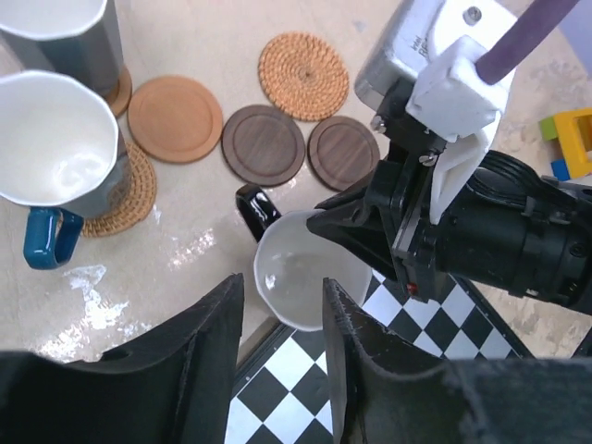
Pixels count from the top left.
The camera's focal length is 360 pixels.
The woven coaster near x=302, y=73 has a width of 10.6 centimeters.
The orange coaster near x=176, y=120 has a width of 8.9 centimeters.
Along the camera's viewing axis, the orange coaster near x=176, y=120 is 35.4 centimeters out.
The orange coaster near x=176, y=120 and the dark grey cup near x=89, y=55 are 10.6 centimeters apart.
